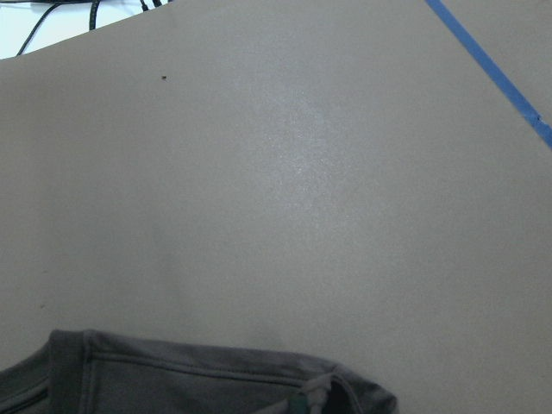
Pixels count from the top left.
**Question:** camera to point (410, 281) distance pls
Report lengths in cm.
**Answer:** Maybe 22 cm.

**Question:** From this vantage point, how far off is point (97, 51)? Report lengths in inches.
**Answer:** Roughly 13 in from the viewpoint.

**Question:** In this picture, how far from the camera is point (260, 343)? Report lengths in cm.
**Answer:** Close to 21 cm.

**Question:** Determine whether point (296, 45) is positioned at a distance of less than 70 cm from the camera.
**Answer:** yes

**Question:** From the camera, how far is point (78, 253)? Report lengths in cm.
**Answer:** 25 cm, roughly.

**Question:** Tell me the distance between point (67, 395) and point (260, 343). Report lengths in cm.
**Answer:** Roughly 11 cm in a straight line.

